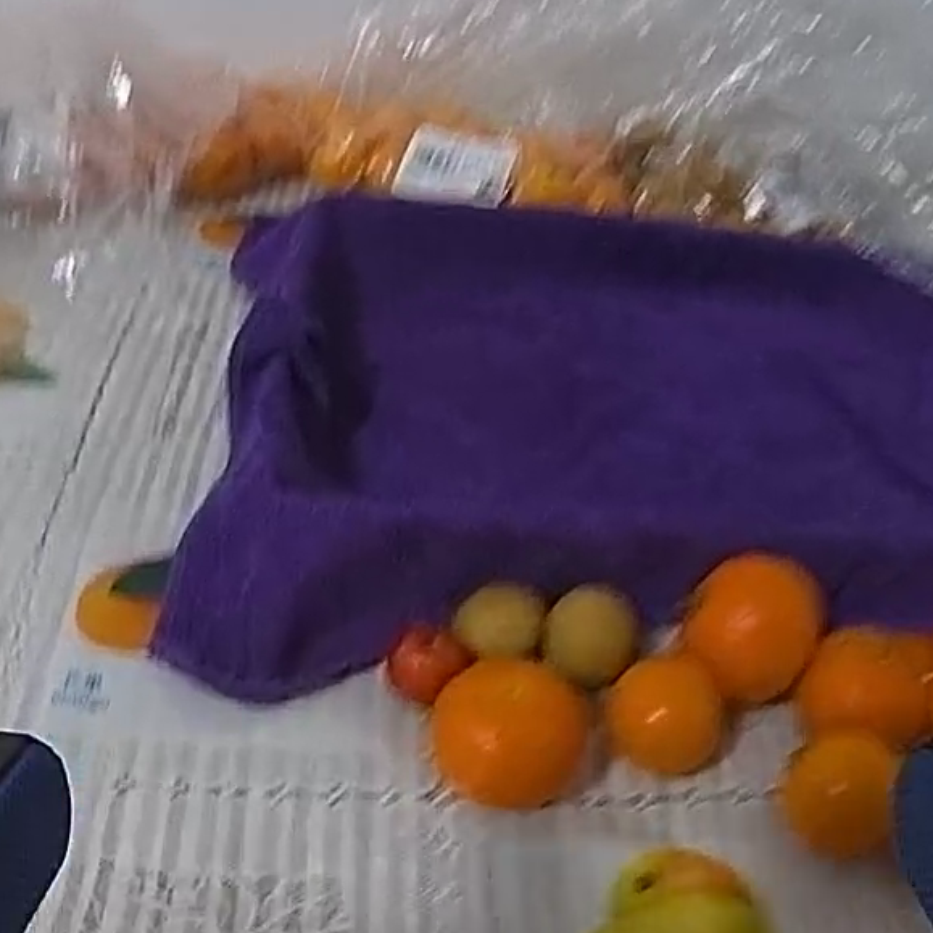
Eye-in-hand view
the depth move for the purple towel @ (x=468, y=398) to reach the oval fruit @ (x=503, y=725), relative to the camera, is closer
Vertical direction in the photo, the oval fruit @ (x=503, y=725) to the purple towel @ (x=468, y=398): up.
